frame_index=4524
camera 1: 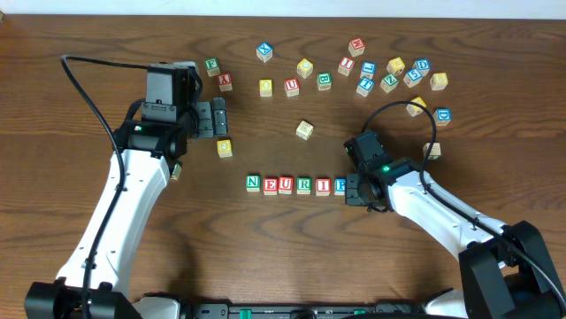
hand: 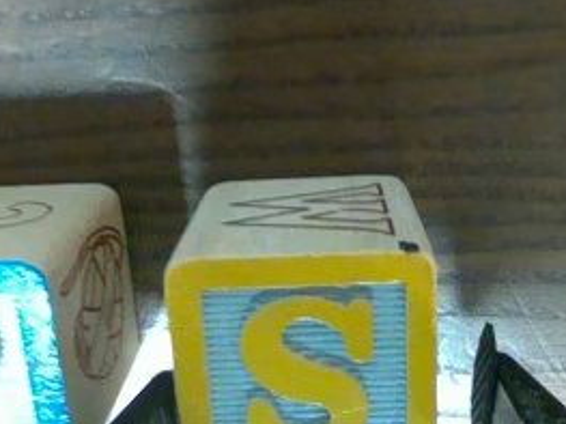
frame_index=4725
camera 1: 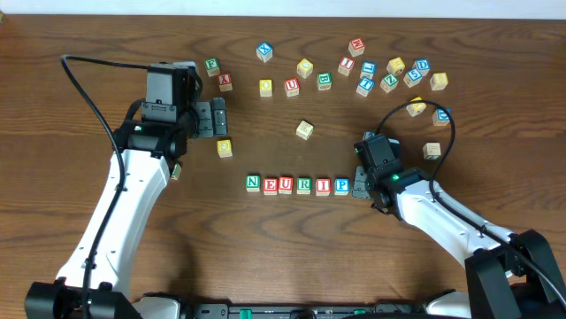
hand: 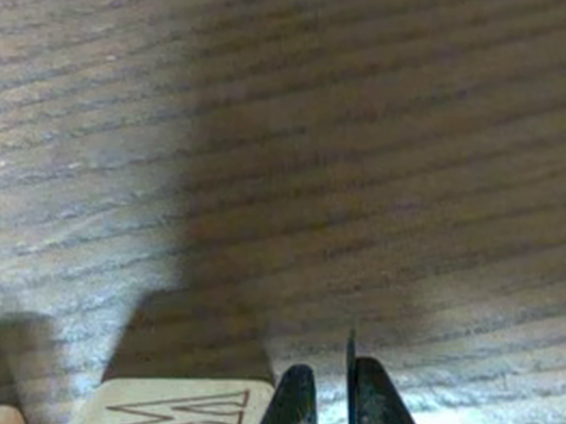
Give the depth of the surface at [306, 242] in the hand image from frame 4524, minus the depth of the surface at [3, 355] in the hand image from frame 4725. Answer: -0.040 m.
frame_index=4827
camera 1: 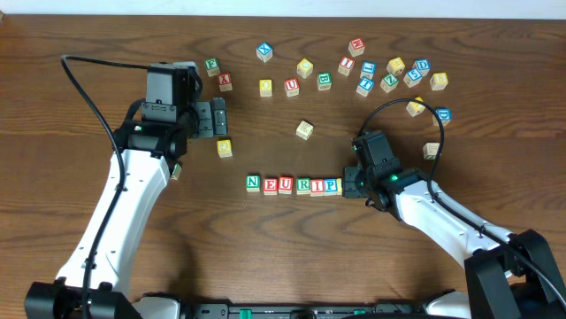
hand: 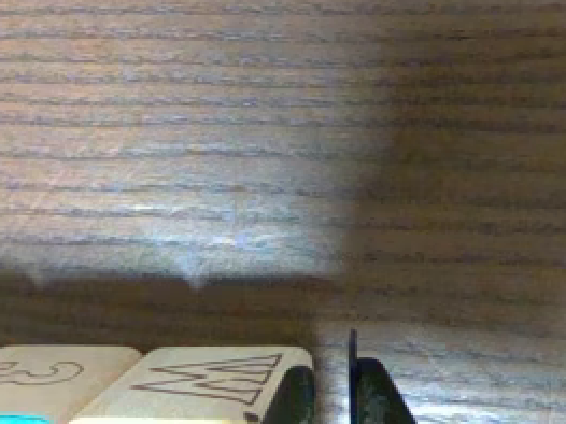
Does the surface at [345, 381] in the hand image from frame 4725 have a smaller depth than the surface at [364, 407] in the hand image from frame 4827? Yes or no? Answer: No.
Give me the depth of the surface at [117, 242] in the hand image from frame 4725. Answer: ~0.115 m.
